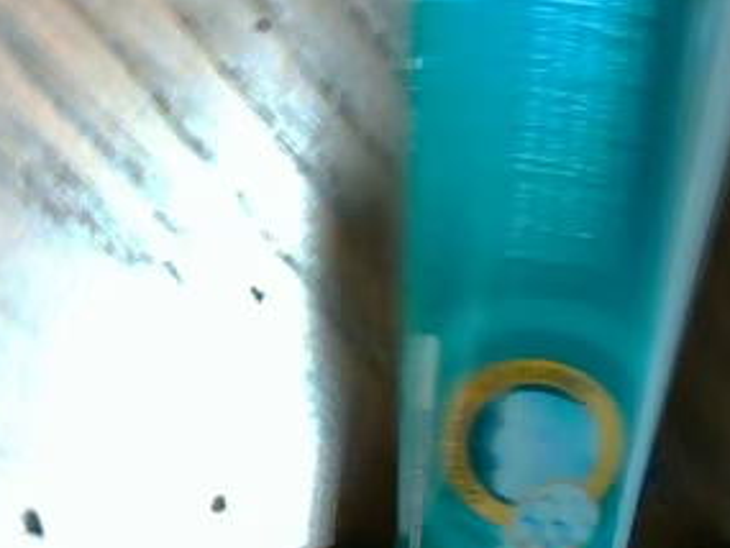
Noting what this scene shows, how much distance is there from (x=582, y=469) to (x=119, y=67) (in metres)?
0.054

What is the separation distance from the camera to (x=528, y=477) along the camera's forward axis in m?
0.065

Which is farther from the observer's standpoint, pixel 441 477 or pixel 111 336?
pixel 111 336

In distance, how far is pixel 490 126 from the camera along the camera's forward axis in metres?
0.061

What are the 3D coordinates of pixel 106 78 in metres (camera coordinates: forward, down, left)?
(0.081, -0.018, 0.023)

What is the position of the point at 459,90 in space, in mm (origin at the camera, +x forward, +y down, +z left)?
(62, -14, -7)

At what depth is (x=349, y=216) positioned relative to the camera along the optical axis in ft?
0.267

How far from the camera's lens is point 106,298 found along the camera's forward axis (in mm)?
89

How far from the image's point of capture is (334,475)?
9.1 centimetres

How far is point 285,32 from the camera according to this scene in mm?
77

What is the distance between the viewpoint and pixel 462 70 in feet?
0.202

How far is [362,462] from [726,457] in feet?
0.128

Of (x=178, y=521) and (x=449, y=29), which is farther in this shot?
(x=178, y=521)

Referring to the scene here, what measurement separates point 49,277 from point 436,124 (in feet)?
0.150

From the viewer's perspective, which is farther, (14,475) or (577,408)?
(14,475)

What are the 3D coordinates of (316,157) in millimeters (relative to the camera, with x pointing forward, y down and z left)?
(80, -11, 4)

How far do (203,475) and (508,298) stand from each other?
0.047 metres

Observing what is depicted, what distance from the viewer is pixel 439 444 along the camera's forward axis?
0.066 metres

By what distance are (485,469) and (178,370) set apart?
38mm

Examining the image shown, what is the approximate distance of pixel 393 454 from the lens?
0.293ft
